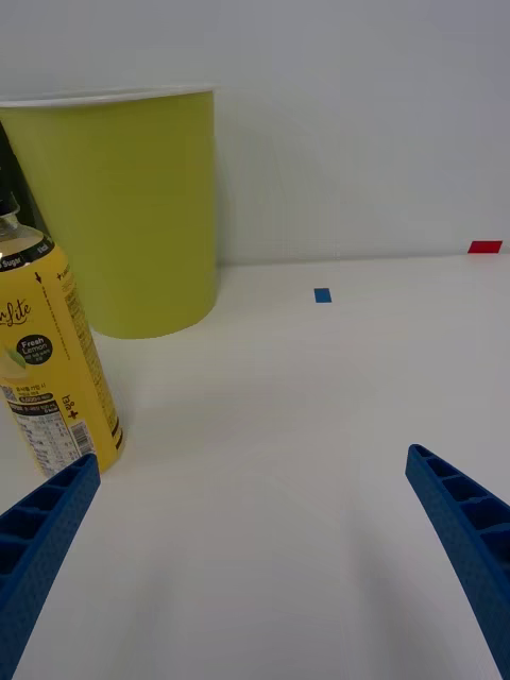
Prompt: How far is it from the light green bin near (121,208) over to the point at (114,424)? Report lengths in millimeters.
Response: 186 millimeters

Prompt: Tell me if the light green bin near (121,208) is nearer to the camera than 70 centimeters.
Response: yes

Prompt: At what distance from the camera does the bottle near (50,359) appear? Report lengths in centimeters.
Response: 23.9 centimeters

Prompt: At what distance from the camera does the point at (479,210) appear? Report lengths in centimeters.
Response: 55.9 centimeters

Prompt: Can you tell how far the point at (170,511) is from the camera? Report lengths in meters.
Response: 0.273 meters

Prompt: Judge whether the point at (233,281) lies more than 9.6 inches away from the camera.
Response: yes

